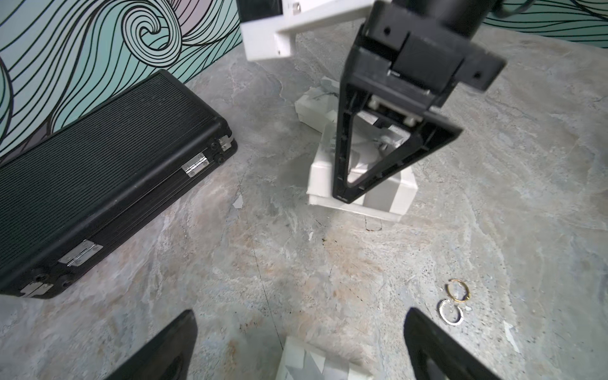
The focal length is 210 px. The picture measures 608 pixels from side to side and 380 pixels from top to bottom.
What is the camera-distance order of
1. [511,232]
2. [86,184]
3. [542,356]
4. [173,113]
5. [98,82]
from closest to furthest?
[542,356]
[511,232]
[86,184]
[173,113]
[98,82]

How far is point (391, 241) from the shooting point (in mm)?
248

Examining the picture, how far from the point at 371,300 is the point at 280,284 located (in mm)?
99

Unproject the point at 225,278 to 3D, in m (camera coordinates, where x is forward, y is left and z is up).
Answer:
(0.252, 0.088, -0.094)

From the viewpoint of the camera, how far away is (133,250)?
0.29 m

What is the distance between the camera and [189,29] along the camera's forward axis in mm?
464

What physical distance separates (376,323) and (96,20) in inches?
23.22

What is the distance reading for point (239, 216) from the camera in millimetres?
290

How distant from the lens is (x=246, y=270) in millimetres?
253

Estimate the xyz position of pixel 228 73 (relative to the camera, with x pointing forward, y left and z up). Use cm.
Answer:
(46.2, 15.6, 24.5)

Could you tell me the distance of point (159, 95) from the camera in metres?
0.34

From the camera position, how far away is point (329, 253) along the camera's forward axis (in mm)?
250

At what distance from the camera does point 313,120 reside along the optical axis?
1.102ft

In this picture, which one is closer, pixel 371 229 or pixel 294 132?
pixel 371 229

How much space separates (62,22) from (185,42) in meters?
0.19

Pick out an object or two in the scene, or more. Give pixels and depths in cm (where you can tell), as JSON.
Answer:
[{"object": "silvery ring", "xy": [440, 311]}, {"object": "gold ring", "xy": [448, 289]}, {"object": "black ribbed case", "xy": [98, 183], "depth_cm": 26.6}, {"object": "small white lift-off lid box", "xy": [391, 194], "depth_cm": 14.7}]

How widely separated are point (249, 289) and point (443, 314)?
0.20 meters

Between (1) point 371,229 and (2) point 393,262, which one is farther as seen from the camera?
(1) point 371,229
